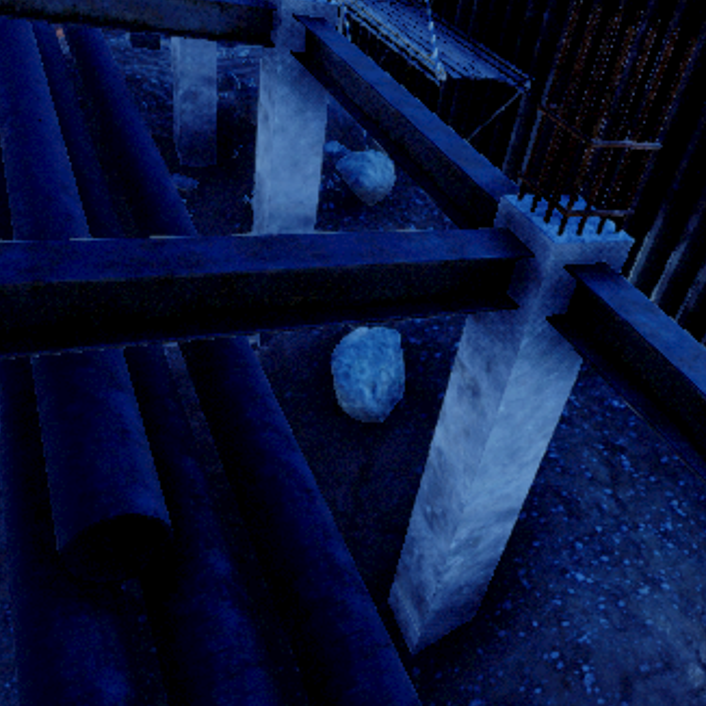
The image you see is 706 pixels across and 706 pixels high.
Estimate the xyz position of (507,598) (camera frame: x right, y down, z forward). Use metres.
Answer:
(1.51, 2.38, 6.37)

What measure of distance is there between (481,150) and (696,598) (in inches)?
339

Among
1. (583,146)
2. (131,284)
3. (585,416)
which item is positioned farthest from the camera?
(583,146)

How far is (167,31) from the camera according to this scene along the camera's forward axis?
749cm

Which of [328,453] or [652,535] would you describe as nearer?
[652,535]

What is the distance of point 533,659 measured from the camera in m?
5.87

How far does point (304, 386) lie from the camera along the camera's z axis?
8.94 meters

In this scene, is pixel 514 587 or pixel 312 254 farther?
pixel 514 587

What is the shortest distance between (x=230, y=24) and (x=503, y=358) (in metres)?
5.21

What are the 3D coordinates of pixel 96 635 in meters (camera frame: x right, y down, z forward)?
(-1.61, 1.84, 4.69)

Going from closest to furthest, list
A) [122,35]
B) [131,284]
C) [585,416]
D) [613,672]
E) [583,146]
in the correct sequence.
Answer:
[131,284] < [613,672] < [585,416] < [583,146] < [122,35]

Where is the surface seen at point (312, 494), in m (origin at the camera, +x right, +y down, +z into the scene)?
(-0.30, 1.21, 5.89)

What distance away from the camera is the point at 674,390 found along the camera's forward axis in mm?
3432

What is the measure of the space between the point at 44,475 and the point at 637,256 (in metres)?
7.45

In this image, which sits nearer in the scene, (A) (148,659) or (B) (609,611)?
(B) (609,611)

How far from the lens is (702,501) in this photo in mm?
6997

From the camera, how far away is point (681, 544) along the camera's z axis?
6580 mm

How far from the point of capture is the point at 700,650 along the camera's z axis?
18.3 feet

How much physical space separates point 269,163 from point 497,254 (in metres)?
5.19

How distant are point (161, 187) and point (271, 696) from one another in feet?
23.7

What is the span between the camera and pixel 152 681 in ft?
20.7

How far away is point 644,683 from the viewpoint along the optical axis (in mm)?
5405

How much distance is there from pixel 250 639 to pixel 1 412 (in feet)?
10.1
